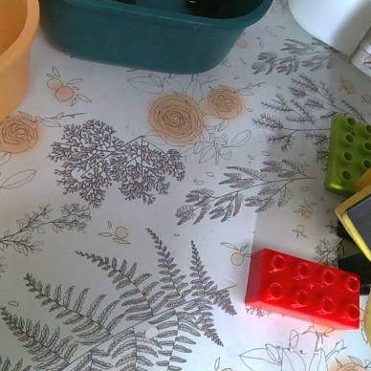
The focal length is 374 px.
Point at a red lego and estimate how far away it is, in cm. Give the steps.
Location: (305, 289)
Endpoints: (249, 275), (359, 304)
Size in pixels = √((359 - 249)² + (304 - 275)²) = 114 px
Real size ≈ 6.6 cm
Depth = focal length · real size / size in pixels = 374 · 6.6 / 114 = 21.7 cm
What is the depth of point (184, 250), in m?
0.23
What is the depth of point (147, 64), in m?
0.26
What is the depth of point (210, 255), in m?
0.23
